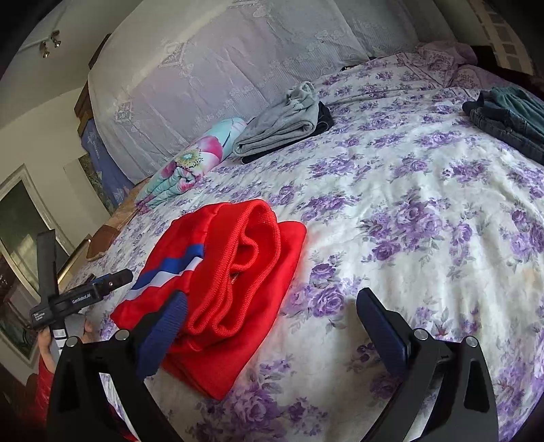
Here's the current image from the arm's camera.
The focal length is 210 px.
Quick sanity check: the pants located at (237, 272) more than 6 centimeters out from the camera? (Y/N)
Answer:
Y
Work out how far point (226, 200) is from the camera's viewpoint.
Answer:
37.4 centimeters
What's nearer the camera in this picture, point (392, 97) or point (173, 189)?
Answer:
point (392, 97)
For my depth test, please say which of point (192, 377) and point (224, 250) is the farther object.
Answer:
point (224, 250)
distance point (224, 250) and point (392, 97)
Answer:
59.5 centimeters
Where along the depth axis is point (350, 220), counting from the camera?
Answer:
16.8 centimeters
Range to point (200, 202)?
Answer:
45.3 centimeters
